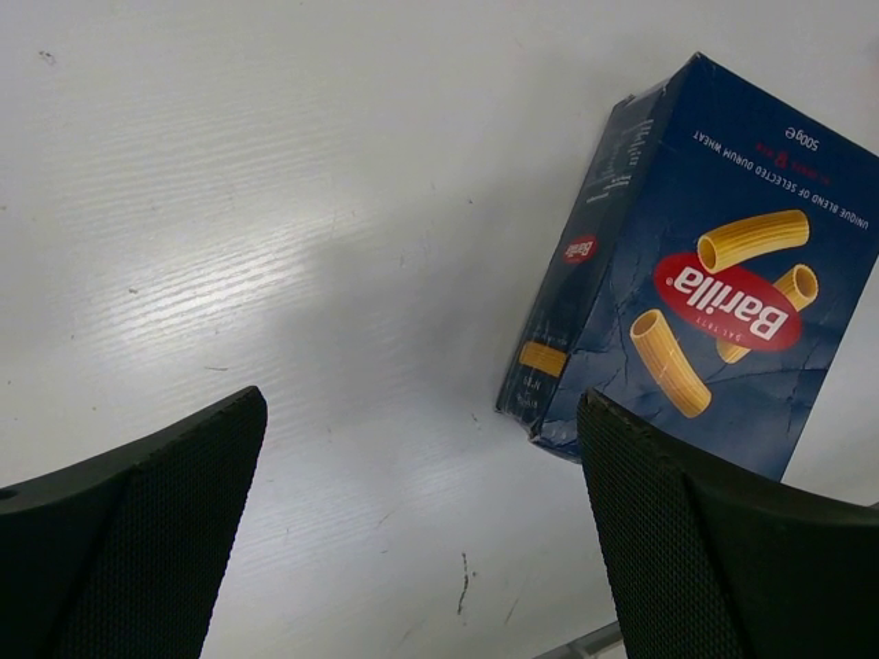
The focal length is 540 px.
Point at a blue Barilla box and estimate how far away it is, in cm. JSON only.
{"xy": [716, 254], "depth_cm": 25.8}
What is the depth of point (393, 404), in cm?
30.8
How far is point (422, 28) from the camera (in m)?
0.286
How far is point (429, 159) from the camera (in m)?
0.296
